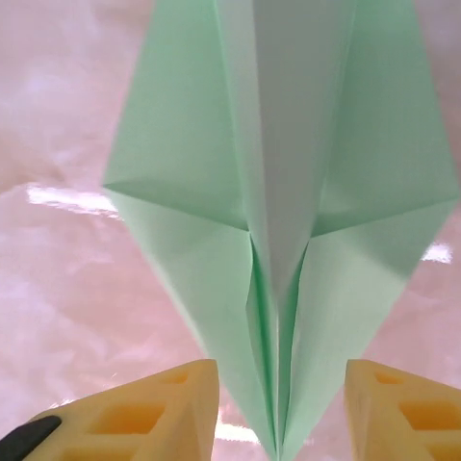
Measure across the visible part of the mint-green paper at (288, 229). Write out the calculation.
True size ≈ 10.2 cm
Edges: (130, 229), (437, 229)
Apparent size = 437 - 130 = 307 px
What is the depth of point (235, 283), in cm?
11.6
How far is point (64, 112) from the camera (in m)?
0.133
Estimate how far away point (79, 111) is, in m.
0.133
